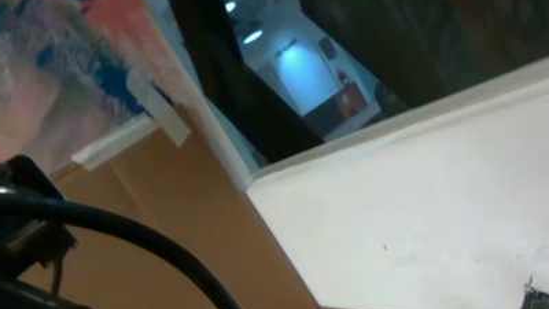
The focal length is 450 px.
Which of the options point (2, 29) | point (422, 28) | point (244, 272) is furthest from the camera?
point (422, 28)

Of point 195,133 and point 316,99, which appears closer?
point 316,99

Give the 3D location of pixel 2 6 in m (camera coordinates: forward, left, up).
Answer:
(0.876, 0.522, 0.283)

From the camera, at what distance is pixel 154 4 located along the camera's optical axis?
1.062 m

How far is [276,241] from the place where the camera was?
106.4 centimetres

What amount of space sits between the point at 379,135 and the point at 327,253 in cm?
35.1

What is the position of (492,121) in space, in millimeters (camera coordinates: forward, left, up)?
(547, -268, 40)

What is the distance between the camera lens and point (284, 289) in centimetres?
104.3

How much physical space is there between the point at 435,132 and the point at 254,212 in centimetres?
54.0

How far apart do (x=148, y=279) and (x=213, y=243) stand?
0.517 ft

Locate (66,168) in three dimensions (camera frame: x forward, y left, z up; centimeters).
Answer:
(85.8, 39.9, -2.7)

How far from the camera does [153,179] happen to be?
0.943 metres

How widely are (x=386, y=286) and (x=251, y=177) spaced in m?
0.387

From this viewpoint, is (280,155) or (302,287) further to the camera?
(302,287)

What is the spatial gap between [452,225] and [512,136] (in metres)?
0.184

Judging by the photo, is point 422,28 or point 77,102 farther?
point 422,28

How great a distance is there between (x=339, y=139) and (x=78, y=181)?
510 mm

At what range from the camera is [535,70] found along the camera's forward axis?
50.9cm

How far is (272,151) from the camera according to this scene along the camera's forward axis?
100.5cm

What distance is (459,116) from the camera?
577 mm

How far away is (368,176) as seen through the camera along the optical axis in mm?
747

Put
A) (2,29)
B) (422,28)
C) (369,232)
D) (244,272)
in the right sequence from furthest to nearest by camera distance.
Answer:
(422,28)
(244,272)
(2,29)
(369,232)

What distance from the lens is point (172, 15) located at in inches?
41.47
